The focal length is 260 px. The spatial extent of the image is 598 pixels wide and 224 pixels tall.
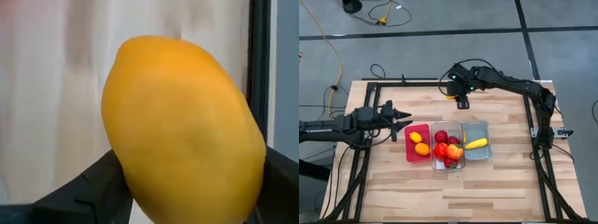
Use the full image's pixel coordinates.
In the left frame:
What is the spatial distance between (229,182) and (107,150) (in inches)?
8.61

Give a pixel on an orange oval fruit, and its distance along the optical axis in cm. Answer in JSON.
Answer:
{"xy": [182, 136], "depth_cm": 7.6}

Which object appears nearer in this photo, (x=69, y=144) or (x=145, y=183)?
(x=145, y=183)

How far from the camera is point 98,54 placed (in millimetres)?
284

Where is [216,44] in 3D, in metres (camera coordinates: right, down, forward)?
(0.085, -0.086, 0.321)

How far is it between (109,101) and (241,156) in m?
0.045

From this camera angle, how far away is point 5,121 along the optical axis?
0.259 m

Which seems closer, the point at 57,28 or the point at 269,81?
the point at 57,28

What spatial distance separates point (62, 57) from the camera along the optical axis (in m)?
0.275

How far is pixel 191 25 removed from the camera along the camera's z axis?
1.029 ft

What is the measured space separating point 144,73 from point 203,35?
0.857ft

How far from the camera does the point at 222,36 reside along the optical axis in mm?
324

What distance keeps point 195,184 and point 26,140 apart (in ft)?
0.757

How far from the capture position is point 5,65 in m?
0.261

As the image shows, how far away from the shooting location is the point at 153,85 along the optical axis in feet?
0.255

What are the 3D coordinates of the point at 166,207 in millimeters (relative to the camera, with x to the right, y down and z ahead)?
(5, 30, 81)

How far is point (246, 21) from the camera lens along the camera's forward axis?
334 millimetres

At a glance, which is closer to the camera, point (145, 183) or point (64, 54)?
point (145, 183)
